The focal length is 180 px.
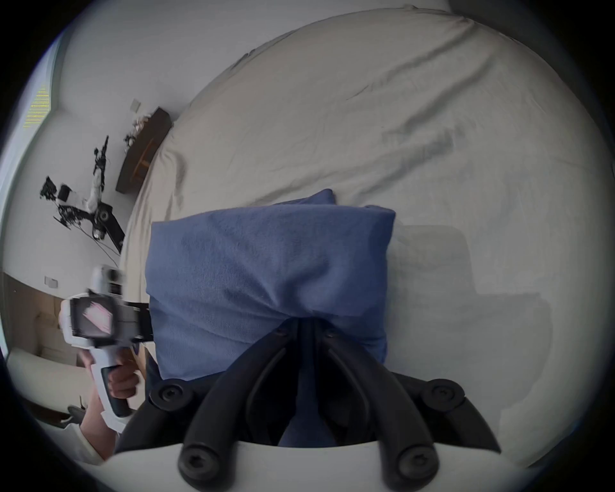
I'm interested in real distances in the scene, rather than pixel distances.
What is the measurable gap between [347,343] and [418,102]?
0.630ft

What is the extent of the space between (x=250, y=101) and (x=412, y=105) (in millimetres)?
296

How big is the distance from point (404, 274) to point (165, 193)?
49.8 cm

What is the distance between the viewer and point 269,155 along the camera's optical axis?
174 millimetres

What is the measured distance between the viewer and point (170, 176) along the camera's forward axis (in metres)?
0.38

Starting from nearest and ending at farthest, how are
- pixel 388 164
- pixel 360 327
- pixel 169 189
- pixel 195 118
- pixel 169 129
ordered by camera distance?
pixel 360 327
pixel 388 164
pixel 169 189
pixel 195 118
pixel 169 129

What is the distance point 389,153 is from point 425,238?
66mm

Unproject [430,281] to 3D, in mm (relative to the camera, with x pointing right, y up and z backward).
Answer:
(66, -19, -83)

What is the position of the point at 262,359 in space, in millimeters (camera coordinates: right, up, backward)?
(-19, -46, -64)

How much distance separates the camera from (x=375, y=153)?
4.58 inches

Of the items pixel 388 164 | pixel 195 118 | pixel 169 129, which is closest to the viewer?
pixel 388 164

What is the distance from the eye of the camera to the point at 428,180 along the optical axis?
9.5 centimetres

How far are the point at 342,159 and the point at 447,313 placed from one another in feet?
0.41

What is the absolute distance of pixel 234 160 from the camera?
0.21 meters

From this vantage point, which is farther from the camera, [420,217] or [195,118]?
[195,118]

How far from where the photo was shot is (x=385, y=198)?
10.6 cm

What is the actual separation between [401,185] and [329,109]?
121 mm

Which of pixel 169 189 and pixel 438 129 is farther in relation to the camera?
pixel 169 189

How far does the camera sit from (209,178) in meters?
0.23

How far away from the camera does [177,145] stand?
19.10 inches

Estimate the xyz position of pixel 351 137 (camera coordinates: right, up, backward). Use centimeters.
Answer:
(3.7, 8.9, -13.1)

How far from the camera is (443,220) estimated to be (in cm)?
8.6

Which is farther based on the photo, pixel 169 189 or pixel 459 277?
pixel 169 189
